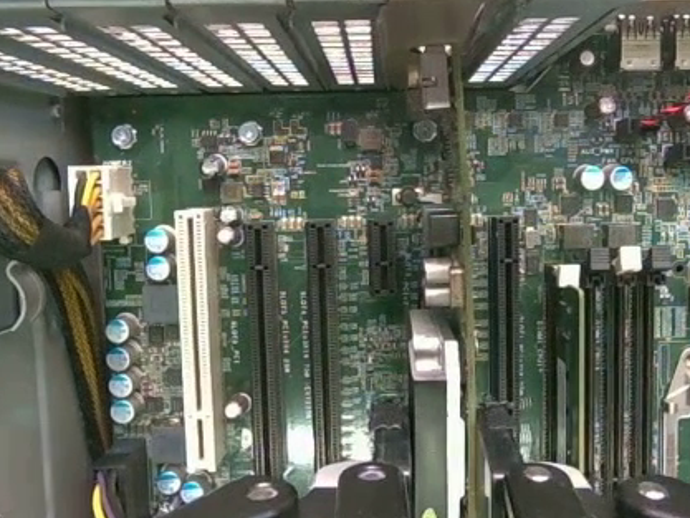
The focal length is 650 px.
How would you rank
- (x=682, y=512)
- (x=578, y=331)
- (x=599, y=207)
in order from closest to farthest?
(x=682, y=512)
(x=578, y=331)
(x=599, y=207)

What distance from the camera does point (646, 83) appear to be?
20.8cm

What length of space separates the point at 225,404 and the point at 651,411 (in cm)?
14.7

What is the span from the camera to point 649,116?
195 mm

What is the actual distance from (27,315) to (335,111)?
0.360ft

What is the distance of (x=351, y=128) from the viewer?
0.22 m

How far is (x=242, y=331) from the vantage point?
0.23 m

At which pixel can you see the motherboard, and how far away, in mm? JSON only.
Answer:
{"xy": [349, 169], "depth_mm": 220}

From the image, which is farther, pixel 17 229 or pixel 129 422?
pixel 129 422

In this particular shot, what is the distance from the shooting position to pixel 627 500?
96mm

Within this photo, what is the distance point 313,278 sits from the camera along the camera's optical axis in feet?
0.73

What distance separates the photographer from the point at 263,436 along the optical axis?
23.1 centimetres

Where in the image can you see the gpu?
(439,401)

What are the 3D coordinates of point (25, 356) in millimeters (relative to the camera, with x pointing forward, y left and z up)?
(198, 91, -28)

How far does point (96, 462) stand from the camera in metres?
0.22

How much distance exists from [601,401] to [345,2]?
0.17 metres

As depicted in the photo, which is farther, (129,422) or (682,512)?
(129,422)

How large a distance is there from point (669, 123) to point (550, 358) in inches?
3.54

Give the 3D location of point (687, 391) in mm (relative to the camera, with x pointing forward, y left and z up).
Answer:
(221, -121, -47)
